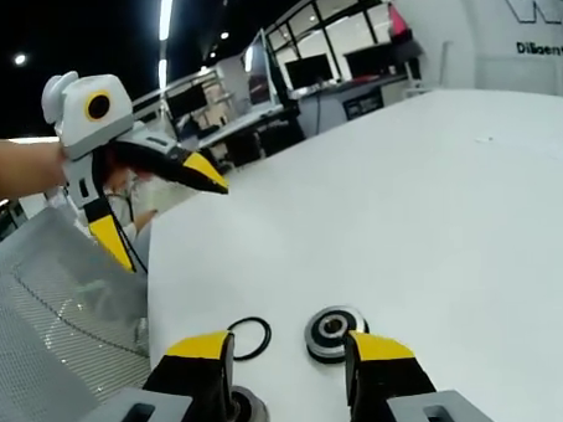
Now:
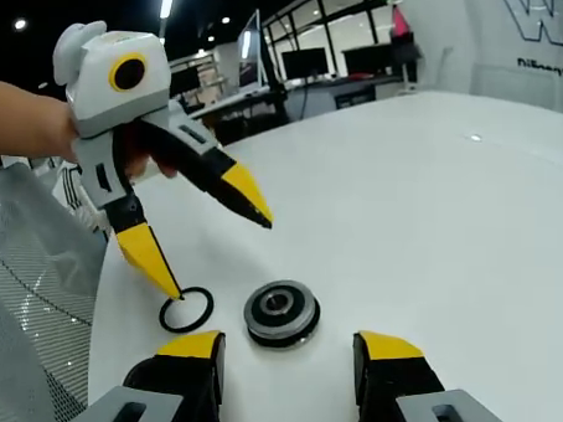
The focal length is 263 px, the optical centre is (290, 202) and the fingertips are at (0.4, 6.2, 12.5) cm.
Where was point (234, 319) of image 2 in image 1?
[294, 342]
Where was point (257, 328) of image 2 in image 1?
[318, 349]
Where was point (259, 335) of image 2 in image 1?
[322, 356]
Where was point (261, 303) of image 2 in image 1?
[319, 327]
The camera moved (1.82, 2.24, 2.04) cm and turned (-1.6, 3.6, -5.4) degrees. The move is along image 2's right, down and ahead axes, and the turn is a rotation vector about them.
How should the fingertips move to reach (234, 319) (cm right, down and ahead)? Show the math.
Match in image 1: (294, 342)
Lens distortion: too large to triangulate
Estimated depth ≈ 16.1 cm
Right of the camera ≈ -3.7 cm
Down from the camera ≈ 7.8 cm
Offset = (right, down, depth) − fingertips = (-3.7, 7.8, 16.1) − (0.4, 6.2, 12.5) = (-4.1, 1.6, 3.6) cm
Would the fingertips close on that exact spot? no
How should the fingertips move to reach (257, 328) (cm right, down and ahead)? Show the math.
Match in image 1: (318, 349)
Lens distortion: too large to triangulate
Estimated depth ≈ 13.2 cm
Right of the camera ≈ -1.8 cm
Down from the camera ≈ 6.9 cm
Offset = (right, down, depth) − fingertips = (-1.8, 6.9, 13.2) − (0.4, 6.2, 12.5) = (-2.2, 0.7, 0.7) cm
Would the fingertips close on that exact spot? maybe
